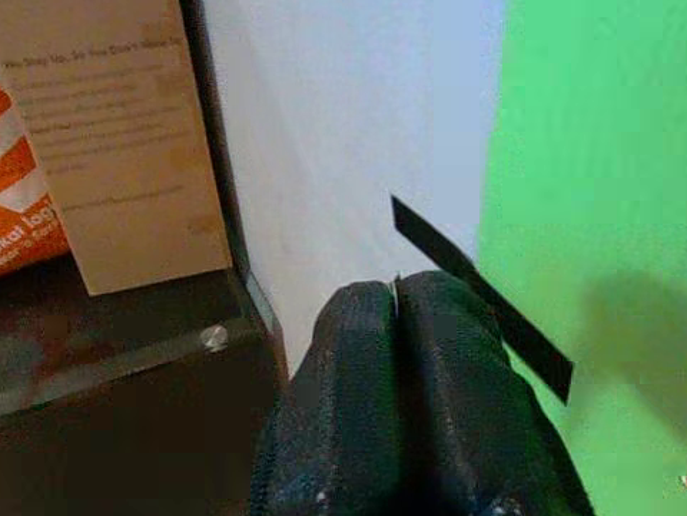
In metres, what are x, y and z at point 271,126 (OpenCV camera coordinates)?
(-0.055, -0.097, 0.425)

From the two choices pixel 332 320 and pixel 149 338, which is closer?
pixel 332 320

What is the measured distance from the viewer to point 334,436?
2.33 inches

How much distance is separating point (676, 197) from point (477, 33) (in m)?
0.081

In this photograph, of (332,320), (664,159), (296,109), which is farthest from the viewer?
(296,109)

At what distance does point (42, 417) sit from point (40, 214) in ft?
0.756

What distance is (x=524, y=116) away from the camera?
162 millimetres

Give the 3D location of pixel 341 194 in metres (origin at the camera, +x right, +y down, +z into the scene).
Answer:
(-0.002, -0.036, 0.326)

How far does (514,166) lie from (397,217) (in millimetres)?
96

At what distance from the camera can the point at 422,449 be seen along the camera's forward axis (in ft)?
0.213

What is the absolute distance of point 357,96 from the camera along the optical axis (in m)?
0.267

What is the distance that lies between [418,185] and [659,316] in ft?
0.385

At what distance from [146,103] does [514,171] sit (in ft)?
1.498

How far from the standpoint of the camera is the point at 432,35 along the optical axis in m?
0.195

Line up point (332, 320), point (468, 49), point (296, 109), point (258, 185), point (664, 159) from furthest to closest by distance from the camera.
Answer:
point (258, 185) > point (296, 109) > point (468, 49) > point (664, 159) > point (332, 320)

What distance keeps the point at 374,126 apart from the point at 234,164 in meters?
0.358

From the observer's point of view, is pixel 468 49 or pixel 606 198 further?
pixel 468 49

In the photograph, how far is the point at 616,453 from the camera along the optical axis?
0.530 feet

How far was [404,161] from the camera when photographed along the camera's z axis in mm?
241

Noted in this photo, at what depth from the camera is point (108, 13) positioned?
0.495 m

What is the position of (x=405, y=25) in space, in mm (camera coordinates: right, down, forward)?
(23, -86, 210)

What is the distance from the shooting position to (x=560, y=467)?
62 mm

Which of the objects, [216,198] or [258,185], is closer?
[258,185]
